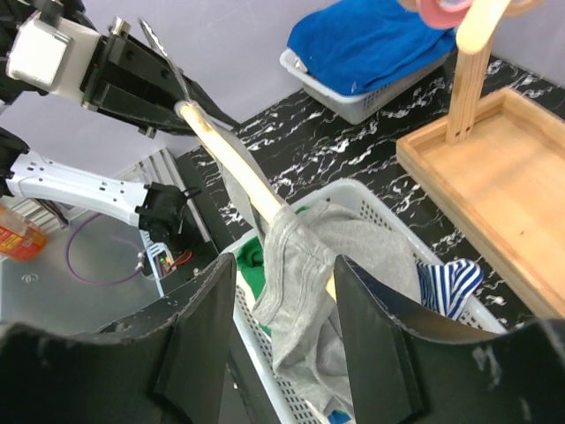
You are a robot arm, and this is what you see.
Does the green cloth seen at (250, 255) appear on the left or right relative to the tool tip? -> Left
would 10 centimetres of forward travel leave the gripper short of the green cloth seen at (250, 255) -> Yes
